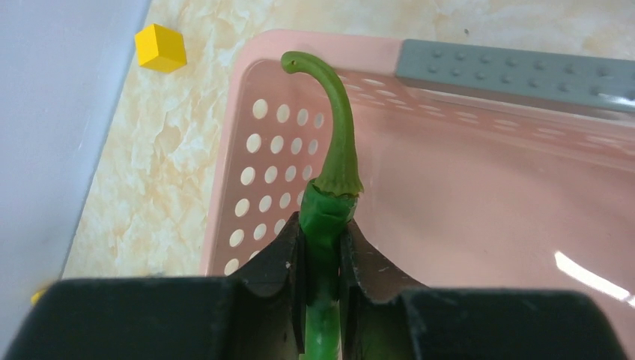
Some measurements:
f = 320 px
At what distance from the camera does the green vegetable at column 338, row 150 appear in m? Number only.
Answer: 0.106
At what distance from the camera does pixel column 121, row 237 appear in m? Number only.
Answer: 0.320
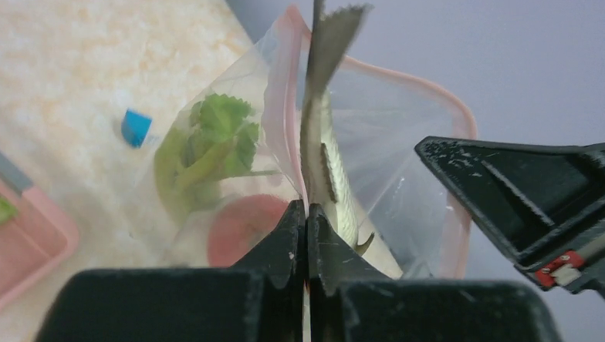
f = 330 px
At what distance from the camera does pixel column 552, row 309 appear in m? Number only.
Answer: 0.565
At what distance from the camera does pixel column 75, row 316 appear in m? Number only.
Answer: 0.031
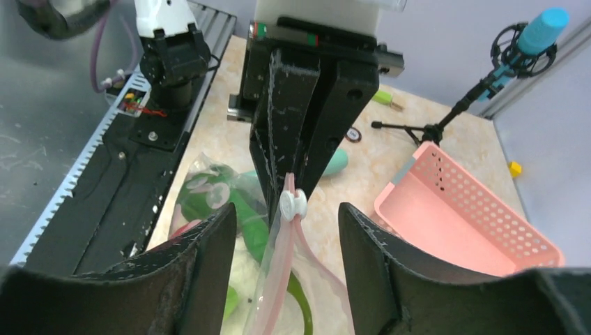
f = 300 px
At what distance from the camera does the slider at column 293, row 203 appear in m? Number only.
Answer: 0.150
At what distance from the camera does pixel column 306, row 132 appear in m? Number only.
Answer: 0.165
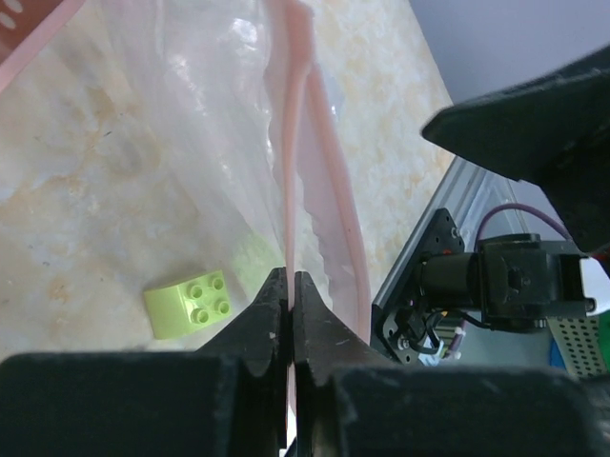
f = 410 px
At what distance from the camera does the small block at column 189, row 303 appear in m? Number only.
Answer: 0.252
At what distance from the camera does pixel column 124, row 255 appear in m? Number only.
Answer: 0.246
